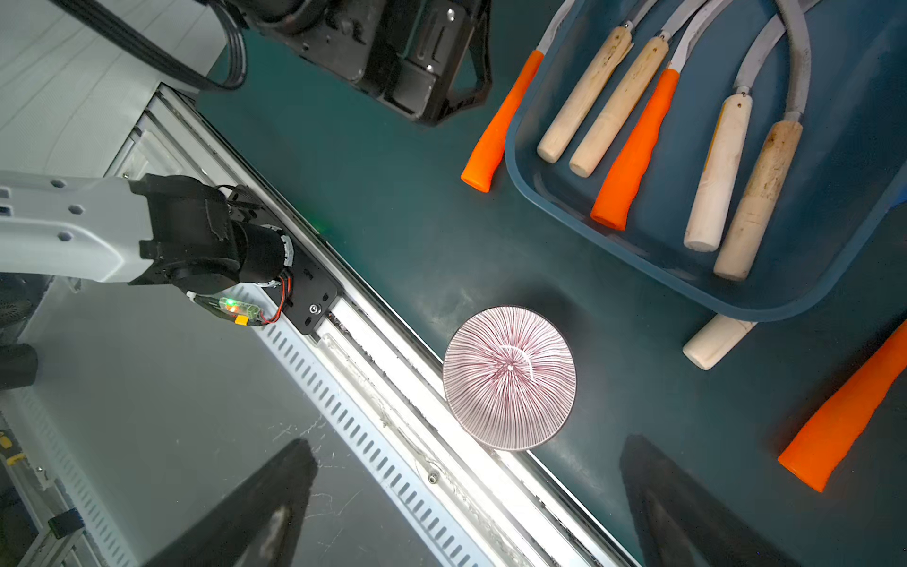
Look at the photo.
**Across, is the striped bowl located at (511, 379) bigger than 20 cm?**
nope

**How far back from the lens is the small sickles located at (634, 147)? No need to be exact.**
29 cm

